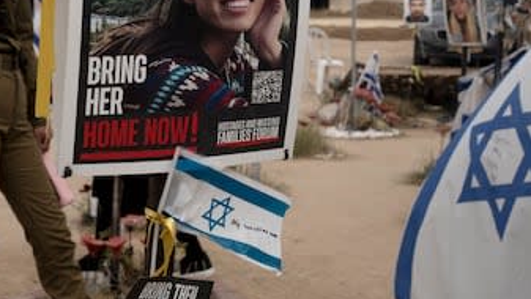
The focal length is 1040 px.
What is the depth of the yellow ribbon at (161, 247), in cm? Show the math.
Edge pixels: (159, 212), (158, 277)
Actual size ≈ 15.3 cm
Size in the image = √((159 − 158)² + (277 − 212)²) = 65 px
Depth = focal length × actual size ÷ size in the image = 1040 × 15.3 ÷ 65 = 244.8 cm
